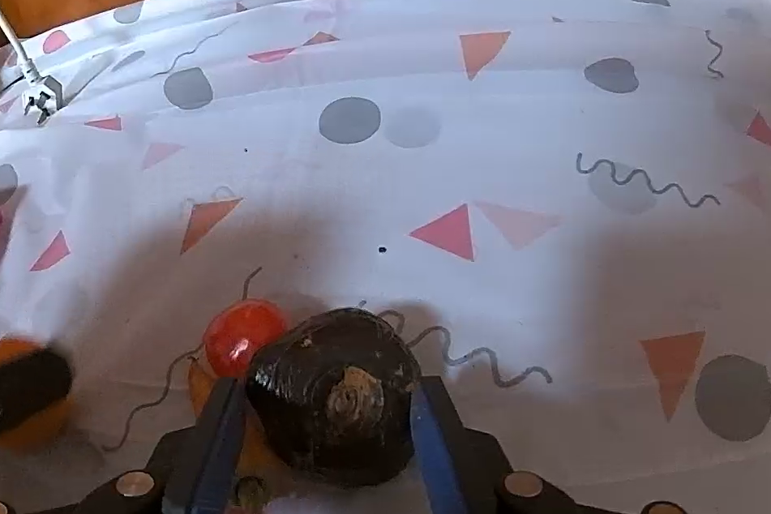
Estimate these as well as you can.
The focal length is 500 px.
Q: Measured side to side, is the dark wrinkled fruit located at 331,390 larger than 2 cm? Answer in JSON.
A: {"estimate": true}
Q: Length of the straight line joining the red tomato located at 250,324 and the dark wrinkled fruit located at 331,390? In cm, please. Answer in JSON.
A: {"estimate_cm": 3.5}
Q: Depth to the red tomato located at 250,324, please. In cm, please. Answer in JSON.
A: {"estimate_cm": 14.5}
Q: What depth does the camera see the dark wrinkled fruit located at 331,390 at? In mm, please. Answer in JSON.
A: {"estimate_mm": 122}
